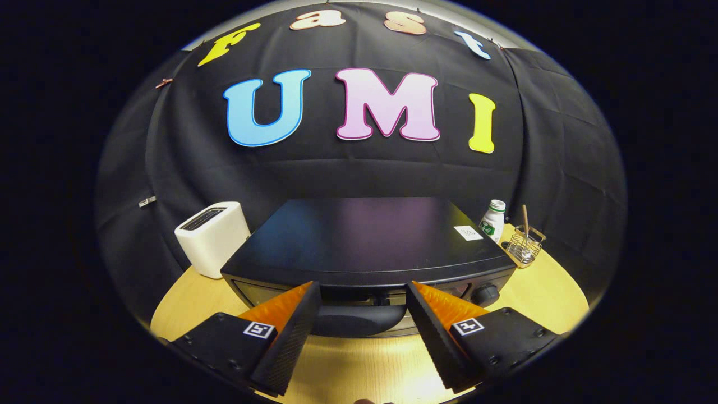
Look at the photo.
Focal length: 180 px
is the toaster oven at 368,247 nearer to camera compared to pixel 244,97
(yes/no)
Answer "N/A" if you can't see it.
yes
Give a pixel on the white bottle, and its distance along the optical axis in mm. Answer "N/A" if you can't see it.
493,221, 332 mm
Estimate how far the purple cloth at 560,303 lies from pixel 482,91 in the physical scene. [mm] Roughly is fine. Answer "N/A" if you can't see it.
N/A
